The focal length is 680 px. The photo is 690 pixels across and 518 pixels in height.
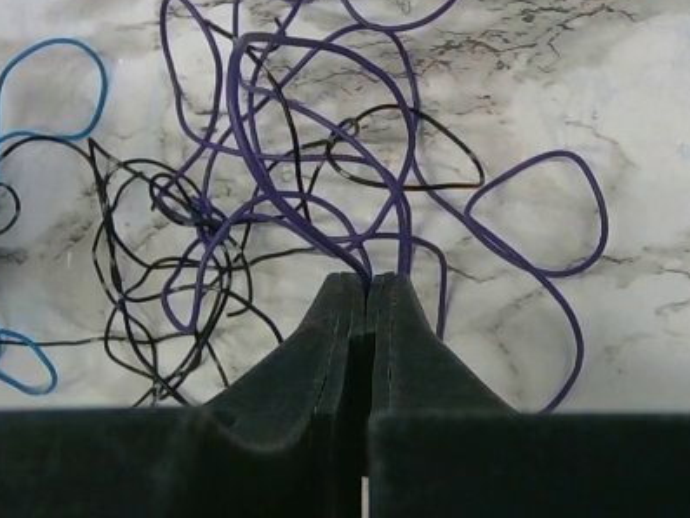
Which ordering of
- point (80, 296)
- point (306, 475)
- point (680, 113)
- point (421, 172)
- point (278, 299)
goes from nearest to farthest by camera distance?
point (306, 475) < point (680, 113) < point (421, 172) < point (278, 299) < point (80, 296)

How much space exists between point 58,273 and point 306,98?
0.12 meters

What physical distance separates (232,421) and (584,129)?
155mm

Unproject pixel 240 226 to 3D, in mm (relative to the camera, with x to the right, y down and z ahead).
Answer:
(-36, -12, 243)

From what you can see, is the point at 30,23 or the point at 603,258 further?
the point at 30,23

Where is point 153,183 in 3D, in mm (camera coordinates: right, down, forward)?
(-71, -29, 259)

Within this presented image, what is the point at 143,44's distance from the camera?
26.1 cm

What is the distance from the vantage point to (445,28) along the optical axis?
0.692ft

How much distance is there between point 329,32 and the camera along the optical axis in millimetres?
228

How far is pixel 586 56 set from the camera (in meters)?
0.19

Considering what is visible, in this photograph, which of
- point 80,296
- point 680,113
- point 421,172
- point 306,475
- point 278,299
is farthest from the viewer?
point 80,296

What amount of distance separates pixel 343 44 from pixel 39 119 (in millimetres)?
137

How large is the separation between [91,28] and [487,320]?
0.631 feet

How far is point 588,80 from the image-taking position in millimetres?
193

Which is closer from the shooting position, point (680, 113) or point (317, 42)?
point (680, 113)

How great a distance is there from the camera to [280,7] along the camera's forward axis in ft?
0.77

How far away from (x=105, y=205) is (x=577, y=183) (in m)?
0.18

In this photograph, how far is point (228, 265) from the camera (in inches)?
9.66

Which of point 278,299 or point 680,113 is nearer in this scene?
point 680,113

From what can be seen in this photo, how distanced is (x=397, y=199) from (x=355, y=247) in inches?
0.85

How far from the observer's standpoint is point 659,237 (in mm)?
186

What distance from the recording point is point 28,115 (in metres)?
0.28

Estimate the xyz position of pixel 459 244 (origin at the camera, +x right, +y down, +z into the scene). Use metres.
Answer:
(0.036, -0.005, 0.210)
